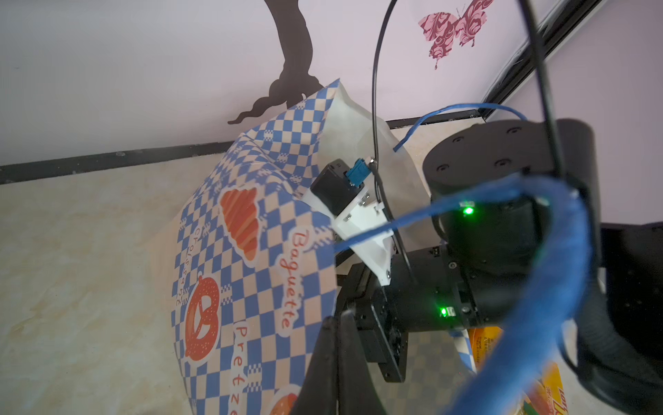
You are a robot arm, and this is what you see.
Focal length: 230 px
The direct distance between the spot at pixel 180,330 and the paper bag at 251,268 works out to 99 millimetres.
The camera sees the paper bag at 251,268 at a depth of 153 millimetres.
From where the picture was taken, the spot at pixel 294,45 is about 390 millimetres away.
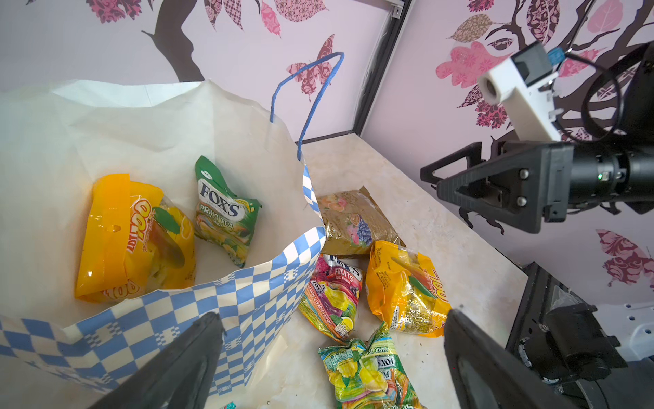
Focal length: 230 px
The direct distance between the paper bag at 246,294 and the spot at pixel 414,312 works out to 331 millimetres.
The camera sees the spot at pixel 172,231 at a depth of 362 millimetres.
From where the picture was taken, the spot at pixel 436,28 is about 662 millimetres away.
